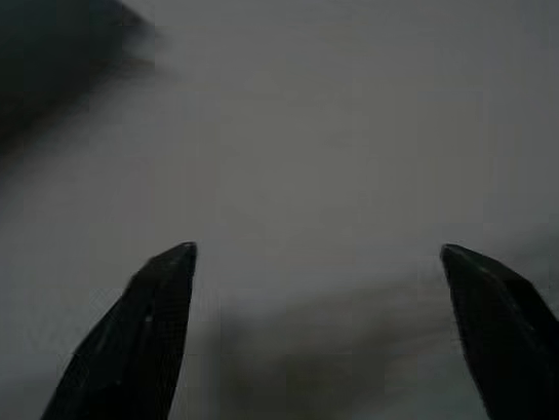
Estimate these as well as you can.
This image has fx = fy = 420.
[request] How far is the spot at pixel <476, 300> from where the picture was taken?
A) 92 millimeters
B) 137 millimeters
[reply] A
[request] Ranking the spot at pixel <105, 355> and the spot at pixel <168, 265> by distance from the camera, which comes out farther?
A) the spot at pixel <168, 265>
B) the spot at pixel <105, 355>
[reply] A
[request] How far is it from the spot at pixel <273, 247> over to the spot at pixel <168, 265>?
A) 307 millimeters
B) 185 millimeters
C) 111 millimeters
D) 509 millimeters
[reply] C
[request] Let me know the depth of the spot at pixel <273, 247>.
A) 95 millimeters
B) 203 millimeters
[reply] B
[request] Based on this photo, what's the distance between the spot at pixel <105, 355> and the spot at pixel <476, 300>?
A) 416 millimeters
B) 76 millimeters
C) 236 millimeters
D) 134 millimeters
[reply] B
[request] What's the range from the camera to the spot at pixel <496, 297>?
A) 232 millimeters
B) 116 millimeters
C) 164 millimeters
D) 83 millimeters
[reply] D
